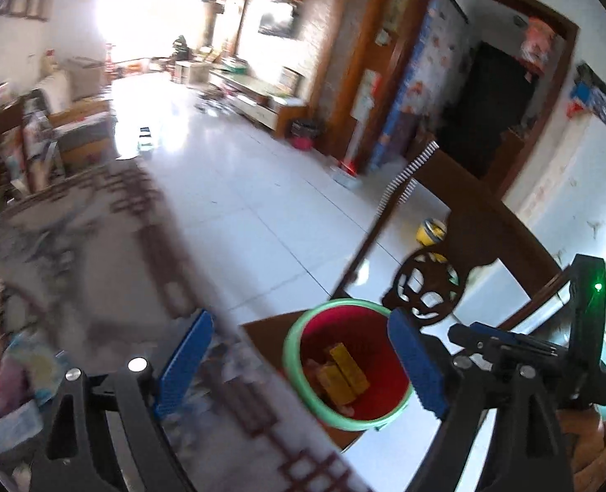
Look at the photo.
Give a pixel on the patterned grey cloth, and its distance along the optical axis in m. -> column 96, row 272, 0.29 m
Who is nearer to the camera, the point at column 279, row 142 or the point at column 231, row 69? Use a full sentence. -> From the camera's viewpoint, the closer of the point at column 279, row 142 and the point at column 231, row 69 is the point at column 279, row 142.
